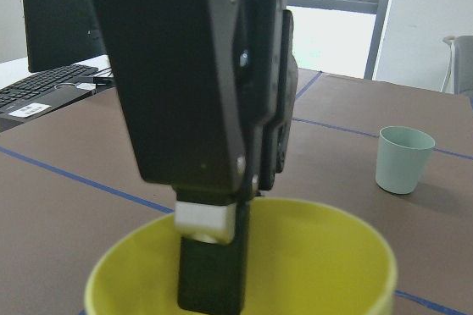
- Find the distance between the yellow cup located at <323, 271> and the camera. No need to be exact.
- 15 centimetres or so.
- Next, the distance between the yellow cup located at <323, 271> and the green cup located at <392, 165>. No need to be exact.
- Just about 46 centimetres.
